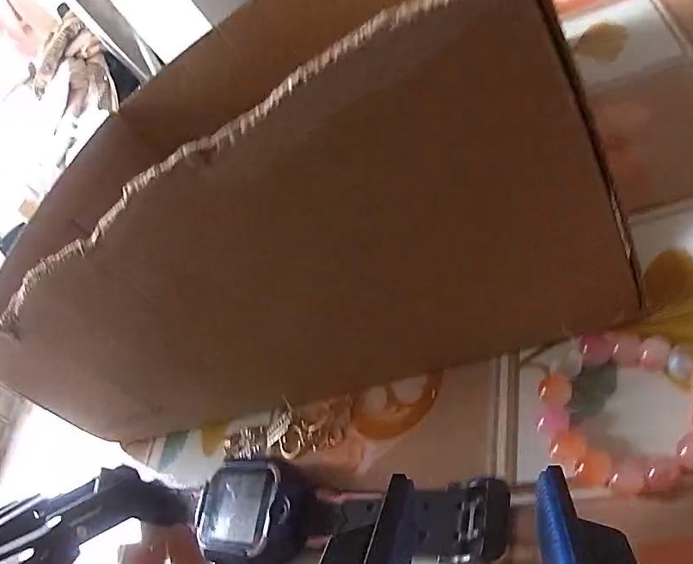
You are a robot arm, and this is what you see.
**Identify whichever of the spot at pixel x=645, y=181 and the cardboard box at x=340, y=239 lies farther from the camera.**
spot at pixel x=645, y=181

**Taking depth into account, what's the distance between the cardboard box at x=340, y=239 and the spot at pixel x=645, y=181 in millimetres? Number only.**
118

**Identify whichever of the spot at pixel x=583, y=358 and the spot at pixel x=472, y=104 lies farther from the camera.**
spot at pixel x=583, y=358

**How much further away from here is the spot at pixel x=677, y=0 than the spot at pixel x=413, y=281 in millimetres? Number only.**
91

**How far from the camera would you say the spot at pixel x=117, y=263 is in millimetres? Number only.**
146

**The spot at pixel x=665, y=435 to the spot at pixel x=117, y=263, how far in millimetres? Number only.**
159

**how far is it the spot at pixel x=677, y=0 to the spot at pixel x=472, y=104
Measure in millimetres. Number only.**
244

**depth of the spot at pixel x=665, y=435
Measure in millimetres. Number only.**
113

